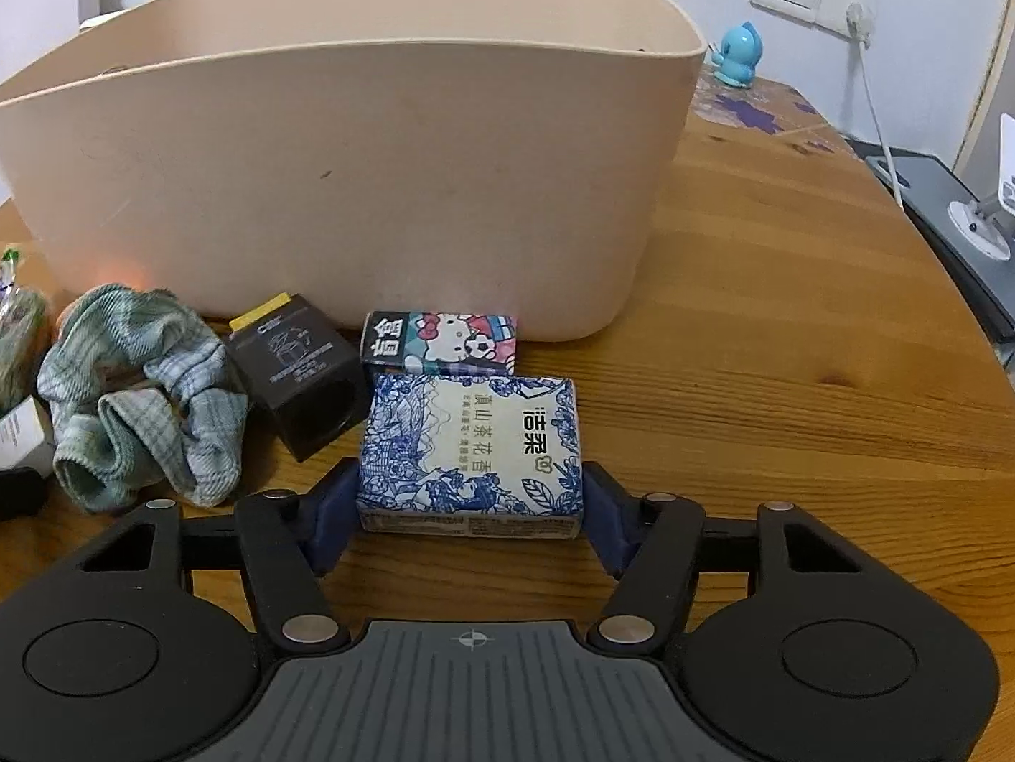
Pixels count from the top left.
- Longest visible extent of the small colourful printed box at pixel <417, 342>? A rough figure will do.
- Looks like 51 mm.
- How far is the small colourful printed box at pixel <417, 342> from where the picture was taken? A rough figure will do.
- Its depth is about 175 mm.
